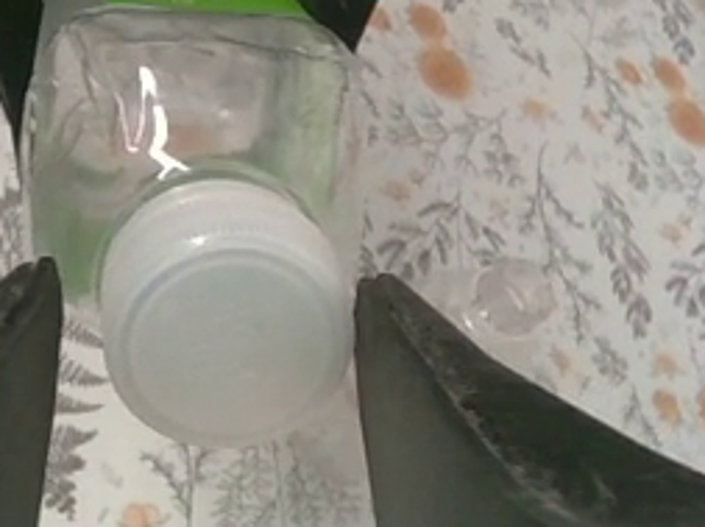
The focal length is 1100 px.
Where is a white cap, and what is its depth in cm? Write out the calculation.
Pixel: (227, 291)
Opposite edges: (227, 179), (227, 444)
Size in pixels = 444 - 179 = 265 px
Actual size: about 3.4 cm
Depth = focal length * actual size / size in pixels = 1100 * 3.4 / 265 = 14.1 cm
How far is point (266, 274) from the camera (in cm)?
13.6
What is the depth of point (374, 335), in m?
0.132
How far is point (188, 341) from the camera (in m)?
0.137
